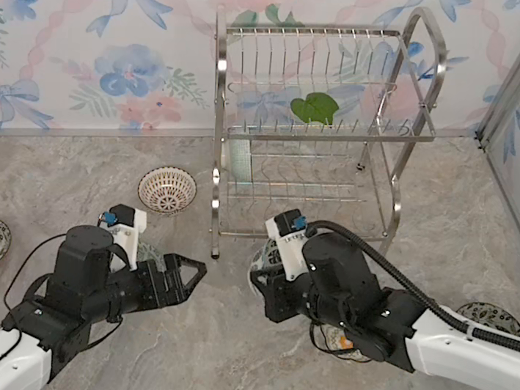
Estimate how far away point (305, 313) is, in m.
0.727
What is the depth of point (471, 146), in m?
1.226
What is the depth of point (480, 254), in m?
1.034
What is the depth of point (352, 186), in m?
1.149
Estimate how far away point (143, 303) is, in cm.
72.7
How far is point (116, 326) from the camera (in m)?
0.726
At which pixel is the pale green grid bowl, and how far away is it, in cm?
(238, 155), 103.0 cm
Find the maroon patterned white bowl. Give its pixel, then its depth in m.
(168, 190), 1.104 m
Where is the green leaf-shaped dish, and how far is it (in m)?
(317, 108), 0.880 m
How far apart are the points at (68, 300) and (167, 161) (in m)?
0.590
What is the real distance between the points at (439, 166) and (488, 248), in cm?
20.9
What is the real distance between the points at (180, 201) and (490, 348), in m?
0.661
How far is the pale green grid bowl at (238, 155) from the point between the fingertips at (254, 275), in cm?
27.0
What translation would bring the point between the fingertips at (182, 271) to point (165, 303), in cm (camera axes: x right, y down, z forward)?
-2.1, 2.7, -9.9
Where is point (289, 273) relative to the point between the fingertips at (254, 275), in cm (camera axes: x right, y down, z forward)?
3.7, -1.8, -10.2
